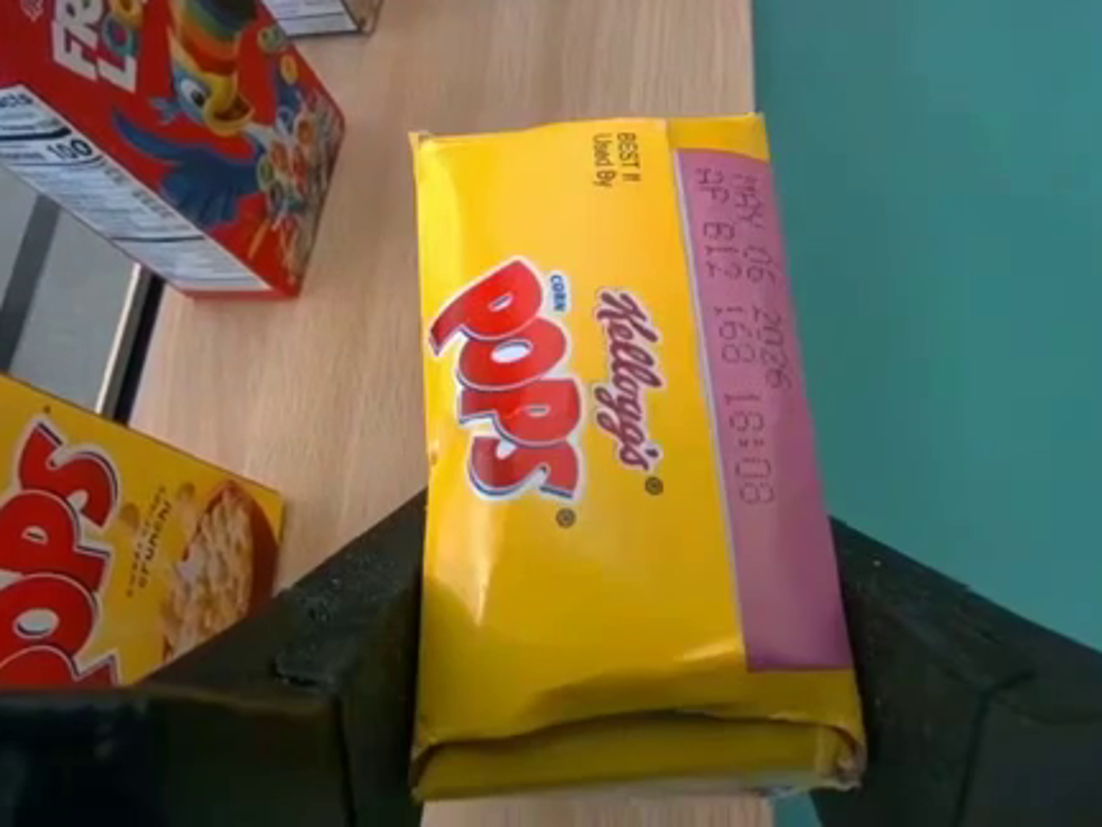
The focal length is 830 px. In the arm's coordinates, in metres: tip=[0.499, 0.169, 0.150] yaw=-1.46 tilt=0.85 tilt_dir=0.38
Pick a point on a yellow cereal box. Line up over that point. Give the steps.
Yellow cereal box: at (636, 647)
Where the gripper would land: (604, 519)
Gap right in the picture: about 0.009 m
Gap up in the picture: about -0.021 m
Picture right, in the arm's axes = (cos(yaw), sin(yaw)) = (cos(-1.46), sin(-1.46)) = (0.111, -0.994)
Picture up, in the arm's axes = (-sin(yaw), cos(yaw)) = (0.994, 0.111)
Move = gap right * picture right + gap up * picture up = 0.009 * (0.111, -0.994) + (-0.021) * (0.994, 0.111) = (-0.020, -0.011) m
Target = tip + move = (0.499, 0.169) + (-0.020, -0.011) = (0.479, 0.158) m
Length of the move = sqrt((-0.020)^2 + (-0.011)^2) = 0.023 m
Lined up before the move (within 0.02 m)? 0.023 >= 0.02, so no
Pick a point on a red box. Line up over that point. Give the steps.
Red box: at (70, 26)
Where the gripper would land: (604, 519)
Gap right in the picture: about -0.110 m
Gap up in the picture: about 0.115 m
Picture right, in the arm's axes = (cos(yaw), sin(yaw)) = (cos(-1.46), sin(-1.46)) = (0.111, -0.994)
Picture up, in the arm's axes = (-sin(yaw), cos(yaw)) = (0.994, 0.111)
Move = gap right * picture right + gap up * picture up = -0.110 * (0.111, -0.994) + 0.115 * (0.994, 0.111) = (0.102, 0.122) m
Target = tip + move = (0.499, 0.169) + (0.102, 0.122) = (0.601, 0.291) m
Length of the move = sqrt(0.102^2 + 0.122^2) = 0.159 m
Lined up before the move (within 0.02 m)? 0.159 >= 0.02, so no
